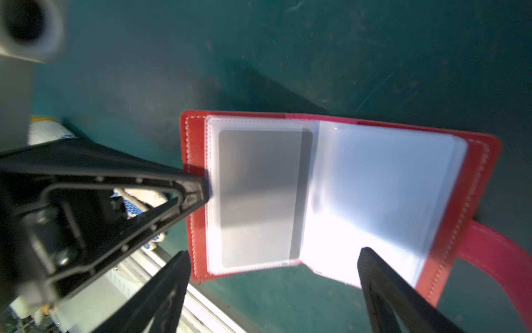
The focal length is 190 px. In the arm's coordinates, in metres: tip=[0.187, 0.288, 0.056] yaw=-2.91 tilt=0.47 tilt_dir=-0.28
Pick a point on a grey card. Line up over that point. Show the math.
Grey card: pixel (260, 195)
Where the gripper would land: (290, 236)
Error right in the picture ≈ -0.016 m
Error up in the picture ≈ 0.026 m
Picture right, in the arm's axes = (cos(yaw), sin(yaw)) = (cos(-2.91), sin(-2.91)) = (-0.973, -0.230)
Picture up, in the arm's axes = (-sin(yaw), cos(yaw)) = (0.230, -0.973)
Move = error right × picture right + error up × picture up = -0.016 × (-0.973, -0.230) + 0.026 × (0.230, -0.973) = (0.022, -0.022) m
New position = tip + move = (0.187, 0.288) + (0.022, -0.022) = (0.209, 0.266) m
Distance to move = √(0.022² + (-0.022)²) = 0.031 m
Already lined up (within 0.02 m)? 0.031 ≥ 0.02, so no
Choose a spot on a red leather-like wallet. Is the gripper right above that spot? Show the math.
Red leather-like wallet: pixel (197, 230)
Where the gripper would land: (290, 236)
Error right in the picture ≈ -0.047 m
Error up in the picture ≈ 0.008 m
Picture right, in the arm's axes = (cos(yaw), sin(yaw)) = (cos(-2.91), sin(-2.91)) = (-0.973, -0.230)
Picture up, in the arm's axes = (-sin(yaw), cos(yaw)) = (0.230, -0.973)
Move = error right × picture right + error up × picture up = -0.047 × (-0.973, -0.230) + 0.008 × (0.230, -0.973) = (0.048, 0.003) m
New position = tip + move = (0.187, 0.288) + (0.048, 0.003) = (0.235, 0.291) m
Distance to move = √(0.048² + 0.003²) = 0.048 m
Lined up (within 0.02 m)? 0.048 ≥ 0.02, so no
